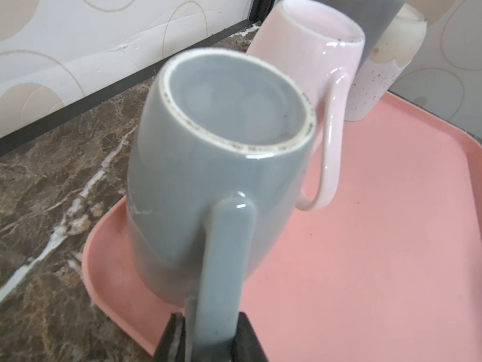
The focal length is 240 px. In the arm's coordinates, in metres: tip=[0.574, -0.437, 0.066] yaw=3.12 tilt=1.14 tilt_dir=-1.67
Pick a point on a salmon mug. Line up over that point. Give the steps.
Salmon mug: pixel (308, 39)
Going straight down, the gripper lands at: (206, 327)
Error right in the image ≈ 0.042 m
Error up in the image ≈ 0.112 m
Image right, in the arm's axes = (cos(yaw), sin(yaw)) = (cos(3.12), sin(3.12)) = (-1.000, 0.022)
Image up, in the arm's axes = (-sin(yaw), cos(yaw)) = (-0.022, -1.000)
Move = error right × image right + error up × image up = 0.042 × (-1.000, 0.022) + 0.112 × (-0.022, -1.000) = (-0.044, -0.111) m
Target = tip + move = (0.574, -0.437) + (-0.044, -0.111) = (0.530, -0.548) m
Length of the move = √((-0.044)² + (-0.111)²) = 0.119 m
Lined up already (within 0.02 m)? 0.119 ≥ 0.02, so no
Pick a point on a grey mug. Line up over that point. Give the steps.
Grey mug: pixel (221, 150)
Going straight down, the gripper lands at: (206, 327)
Error right in the image ≈ -0.008 m (measured parallel to the ground, though from here the point appears right of the landing spot)
Error up in the image ≈ 0.025 m
Image right, in the arm's axes = (cos(yaw), sin(yaw)) = (cos(3.12), sin(3.12)) = (-1.000, 0.022)
Image up, in the arm's axes = (-sin(yaw), cos(yaw)) = (-0.022, -1.000)
Move = error right × image right + error up × image up = -0.008 × (-1.000, 0.022) + 0.025 × (-0.022, -1.000) = (0.007, -0.025) m
Target = tip + move = (0.574, -0.437) + (0.007, -0.025) = (0.581, -0.462) m
Length of the move = √(0.007² + (-0.025)²) = 0.026 m
Lined up already (within 0.02 m)? 0.026 ≥ 0.02, so no
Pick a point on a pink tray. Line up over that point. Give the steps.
Pink tray: pixel (385, 304)
Going straight down, the gripper lands at: (206, 327)
Error right in the image ≈ 0.131 m
Error up in the image ≈ 0.023 m
Image right, in the arm's axes = (cos(yaw), sin(yaw)) = (cos(3.12), sin(3.12)) = (-1.000, 0.022)
Image up, in the arm's axes = (-sin(yaw), cos(yaw)) = (-0.022, -1.000)
Move = error right × image right + error up × image up = 0.131 × (-1.000, 0.022) + 0.023 × (-0.022, -1.000) = (-0.132, -0.020) m
Target = tip + move = (0.574, -0.437) + (-0.132, -0.020) = (0.442, -0.457) m
Length of the move = √((-0.132)² + (-0.020)²) = 0.134 m
Lined up already (within 0.02 m)? 0.134 ≥ 0.02, so no
